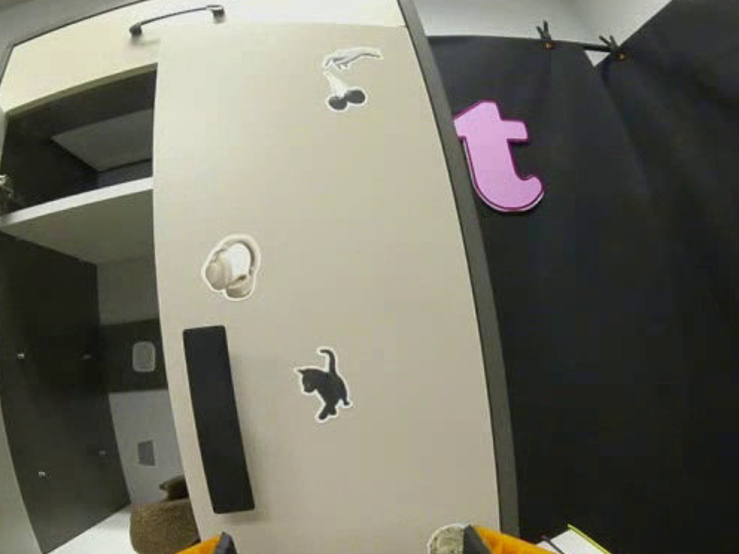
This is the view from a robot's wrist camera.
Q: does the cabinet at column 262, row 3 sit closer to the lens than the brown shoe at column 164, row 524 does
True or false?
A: false
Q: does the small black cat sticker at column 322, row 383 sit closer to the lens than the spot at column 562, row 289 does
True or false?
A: true
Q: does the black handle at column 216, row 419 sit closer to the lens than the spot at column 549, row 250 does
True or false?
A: true
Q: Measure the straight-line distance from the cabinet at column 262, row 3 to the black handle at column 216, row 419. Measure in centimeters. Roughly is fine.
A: A string stretched from the cabinet at column 262, row 3 to the black handle at column 216, row 419 would measure 53 centimeters.
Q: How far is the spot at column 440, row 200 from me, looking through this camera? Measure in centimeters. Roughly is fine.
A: The estimated depth of the spot at column 440, row 200 from the camera is 42 centimeters.
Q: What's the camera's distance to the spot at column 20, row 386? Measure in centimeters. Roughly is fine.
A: The distance between the lens and the spot at column 20, row 386 is 45 centimeters.
